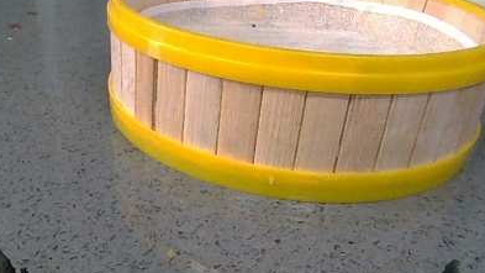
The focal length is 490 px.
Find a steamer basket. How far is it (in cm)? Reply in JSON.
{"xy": [274, 121], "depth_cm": 20.9}
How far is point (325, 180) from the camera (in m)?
0.218
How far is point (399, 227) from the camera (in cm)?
21.2
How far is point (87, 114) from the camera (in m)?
0.297
